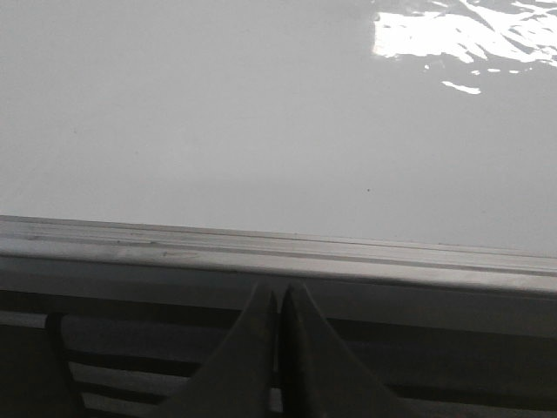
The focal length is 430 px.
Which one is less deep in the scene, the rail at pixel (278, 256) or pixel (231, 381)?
pixel (231, 381)
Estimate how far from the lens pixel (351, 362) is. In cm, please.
7.7
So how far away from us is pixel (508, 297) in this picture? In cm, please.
18.4
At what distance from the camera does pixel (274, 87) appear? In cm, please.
21.4
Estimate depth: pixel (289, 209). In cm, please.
20.7
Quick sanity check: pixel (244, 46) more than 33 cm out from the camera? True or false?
false
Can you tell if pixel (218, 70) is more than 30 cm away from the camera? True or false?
false
